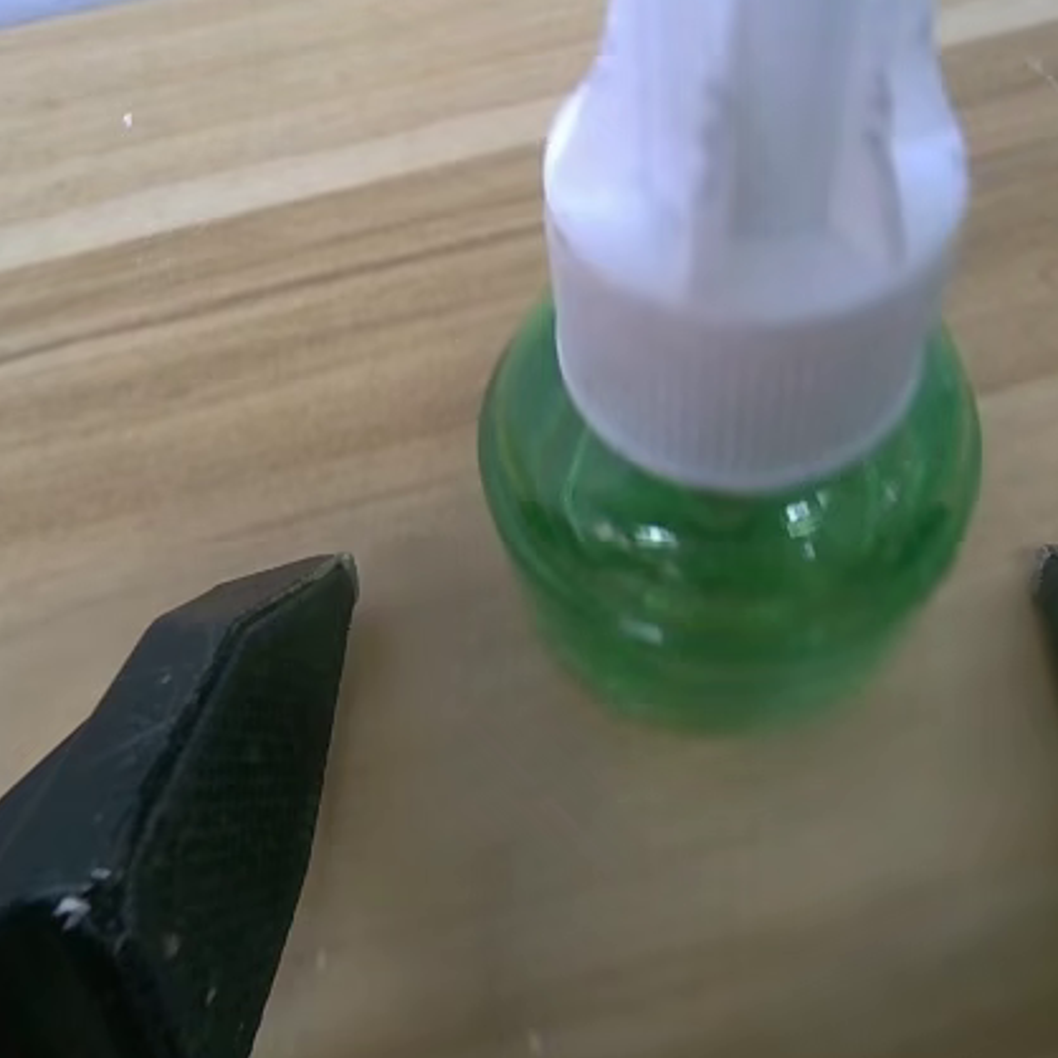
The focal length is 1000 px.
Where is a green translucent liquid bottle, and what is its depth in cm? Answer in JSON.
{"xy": [659, 616], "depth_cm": 8.2}
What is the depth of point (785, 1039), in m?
0.084
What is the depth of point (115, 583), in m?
0.110
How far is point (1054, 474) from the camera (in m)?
0.110
